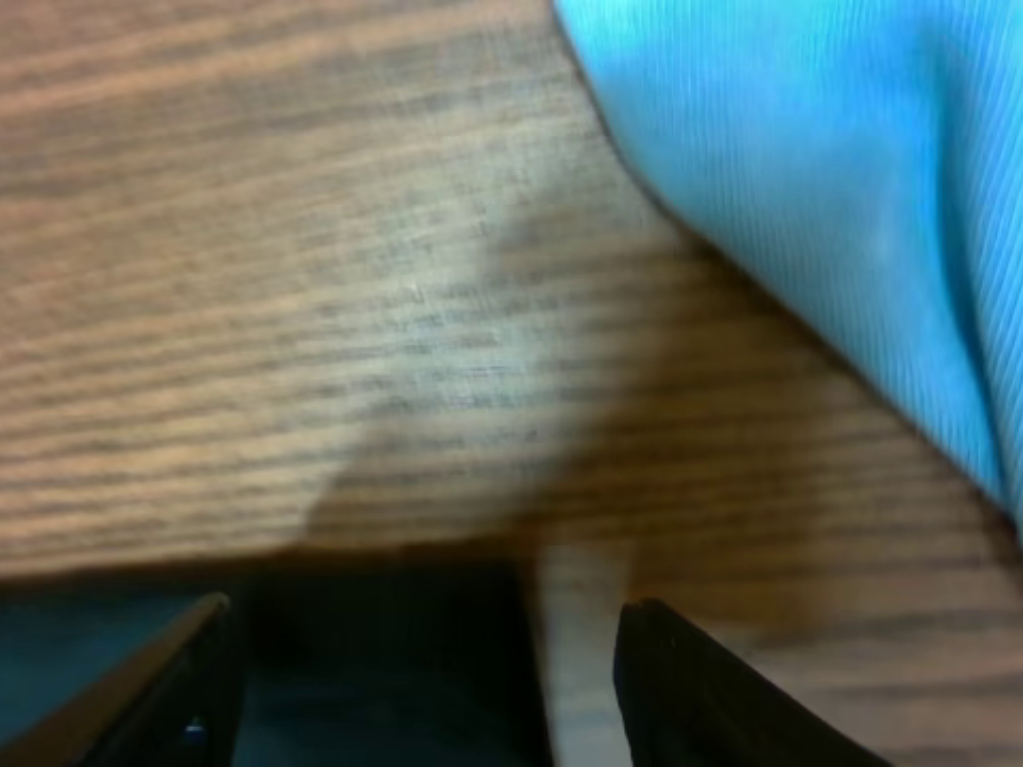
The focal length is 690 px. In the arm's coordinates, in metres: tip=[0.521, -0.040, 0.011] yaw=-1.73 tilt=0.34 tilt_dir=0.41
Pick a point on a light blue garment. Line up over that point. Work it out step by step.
Light blue garment: pixel (872, 137)
Spot straight below the gripper: (447, 584)
Offset right in the picture ≈ 0.053 m
Offset up in the picture ≈ 0.066 m
Picture right, in the arm's axes = (cos(yaw), sin(yaw)) = (cos(-1.73), sin(-1.73)) = (-0.159, -0.987)
Picture up, in the arm's axes = (-sin(yaw), cos(yaw)) = (0.987, -0.159)
Move = offset right × picture right + offset up × picture up = 0.053 × (-0.159, -0.987) + 0.066 × (0.987, -0.159) = (0.057, -0.063) m
Goal = tip + move = (0.521, -0.040) + (0.057, -0.063) = (0.578, -0.103) m
Length of the move = √(0.057² + (-0.063)²) = 0.085 m
Lined up before the move (within 0.02 m)? 0.085 ≥ 0.02, so no
